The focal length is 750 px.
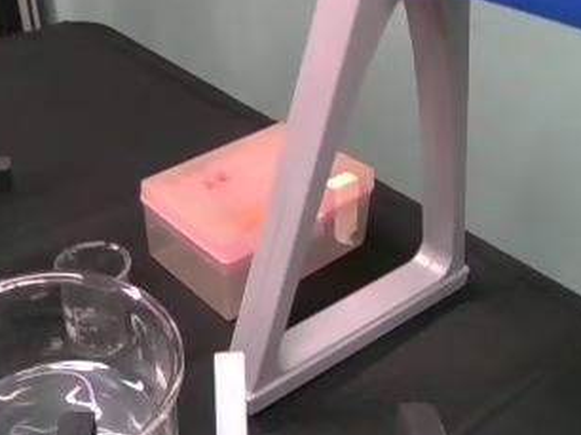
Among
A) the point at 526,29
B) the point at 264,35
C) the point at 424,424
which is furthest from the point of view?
the point at 264,35

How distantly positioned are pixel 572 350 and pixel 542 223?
16.25 inches

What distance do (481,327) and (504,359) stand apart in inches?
0.95

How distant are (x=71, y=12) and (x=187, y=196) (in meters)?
1.269

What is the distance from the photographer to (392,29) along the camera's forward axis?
2.784 feet

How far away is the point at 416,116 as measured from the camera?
879 millimetres

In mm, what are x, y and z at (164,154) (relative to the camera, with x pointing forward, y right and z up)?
(555, -95, 47)

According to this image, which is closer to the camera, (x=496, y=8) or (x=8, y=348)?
(x=8, y=348)

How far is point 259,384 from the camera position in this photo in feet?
1.162

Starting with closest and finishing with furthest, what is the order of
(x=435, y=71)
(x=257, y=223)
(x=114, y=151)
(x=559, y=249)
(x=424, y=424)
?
(x=424, y=424) < (x=435, y=71) < (x=257, y=223) < (x=114, y=151) < (x=559, y=249)

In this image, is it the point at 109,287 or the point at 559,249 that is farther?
the point at 559,249

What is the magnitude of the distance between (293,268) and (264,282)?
0.045 ft

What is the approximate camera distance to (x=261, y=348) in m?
0.341

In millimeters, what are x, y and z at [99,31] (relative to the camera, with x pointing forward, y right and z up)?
(758, -200, 195)

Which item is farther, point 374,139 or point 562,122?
point 374,139

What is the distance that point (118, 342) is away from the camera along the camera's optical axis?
27.4 centimetres

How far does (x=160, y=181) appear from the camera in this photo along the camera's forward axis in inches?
16.86

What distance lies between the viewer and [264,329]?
337mm

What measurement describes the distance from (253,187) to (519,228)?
481mm

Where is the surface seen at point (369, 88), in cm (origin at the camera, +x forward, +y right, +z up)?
(91.9, 9.4, 15.8)

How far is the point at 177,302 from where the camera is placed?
1.396ft

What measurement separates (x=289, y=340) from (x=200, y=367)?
4.9 cm

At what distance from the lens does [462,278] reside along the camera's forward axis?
44.1cm
